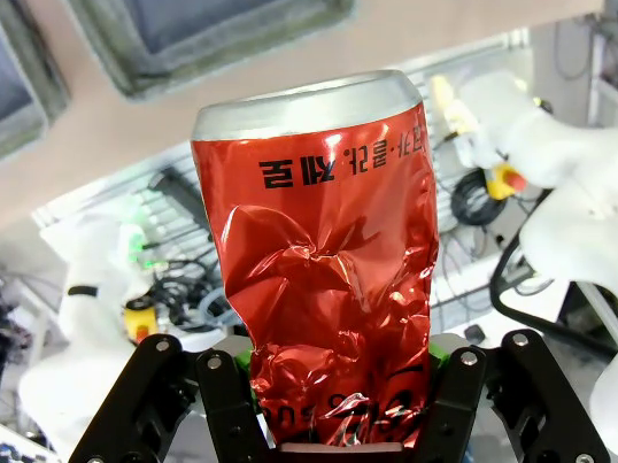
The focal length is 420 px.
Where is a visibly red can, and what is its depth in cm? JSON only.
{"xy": [316, 175], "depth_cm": 9.2}
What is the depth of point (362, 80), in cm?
9.6
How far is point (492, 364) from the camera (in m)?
0.10
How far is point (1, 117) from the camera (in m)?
0.47
